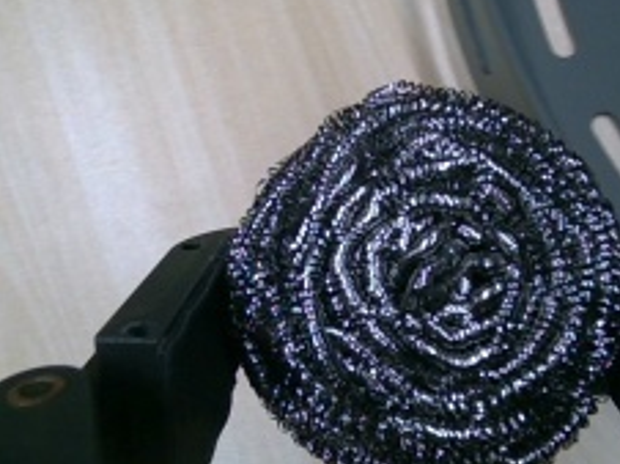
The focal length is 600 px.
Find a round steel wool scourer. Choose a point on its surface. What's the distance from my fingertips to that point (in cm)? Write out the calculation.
Where the fingertips would meet: pixel (405, 259), depth ≈ 11.2 cm
Round steel wool scourer: pixel (429, 262), depth ≈ 7.8 cm
Forward = object depth - fingertip depth = 7.8 - 11.2 = -3.4 cm
Right of the fingertips ≈ 0.0 cm
Down from the fingertips ≈ -0.2 cm
Distance = sqrt(forward^2 + right^2 + down^2) = sqrt((-3.4)^2 + 0.0^2 + (-0.2)^2) = 3.4 cm
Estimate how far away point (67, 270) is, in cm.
18.7
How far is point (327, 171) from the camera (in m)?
0.080
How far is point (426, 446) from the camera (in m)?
0.078
